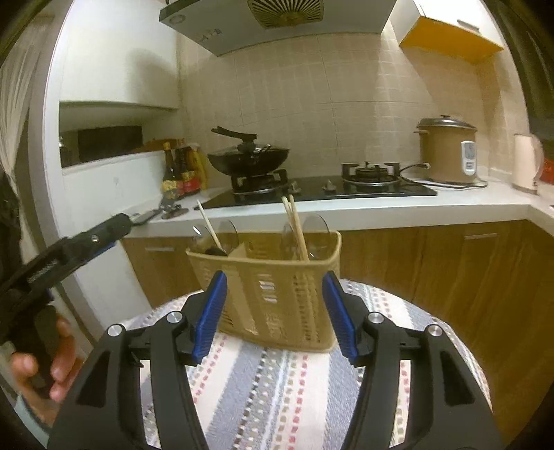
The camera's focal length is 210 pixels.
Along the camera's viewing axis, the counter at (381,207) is 16.6 inches out.
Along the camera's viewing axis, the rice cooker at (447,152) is 21.0 inches out.
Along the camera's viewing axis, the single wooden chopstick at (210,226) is 11.8 inches out.
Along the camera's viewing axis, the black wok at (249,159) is 25.5 inches out.
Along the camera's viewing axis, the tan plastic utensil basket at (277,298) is 8.7 inches out.
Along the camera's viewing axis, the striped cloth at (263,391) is 7.7 inches out.
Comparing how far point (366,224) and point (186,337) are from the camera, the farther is point (366,224).
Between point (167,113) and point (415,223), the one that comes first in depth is point (415,223).
